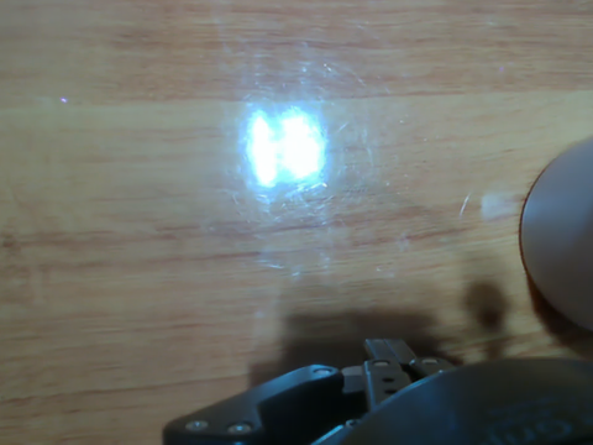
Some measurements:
Would the spot at x=513, y=323 be more than 200 millimeters from the camera in this shot?
=> yes
In the actual world, the spot at x=350, y=179 is how far from the spot at x=513, y=323? I need it in mm. No need to be exact.
=> approximately 142 millimeters
what depth is the spot at x=350, y=179 at
I need it in mm. No need to be exact.
=> approximately 367 millimeters
Please determine how far apart the spot at x=116, y=76 and the spot at x=185, y=151 are. I need it in mm. No need to be exact.
=> approximately 67 millimeters
